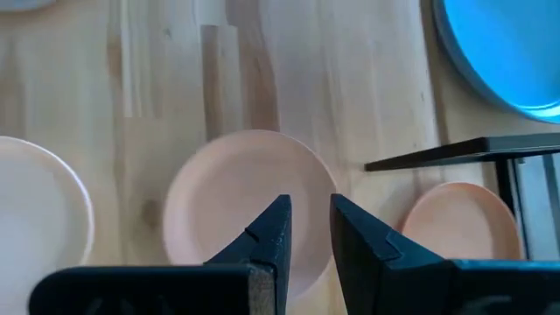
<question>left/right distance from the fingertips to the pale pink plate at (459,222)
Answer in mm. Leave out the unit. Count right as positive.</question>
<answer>233</answer>
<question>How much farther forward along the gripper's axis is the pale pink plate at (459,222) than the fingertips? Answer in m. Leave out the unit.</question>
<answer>0.241</answer>
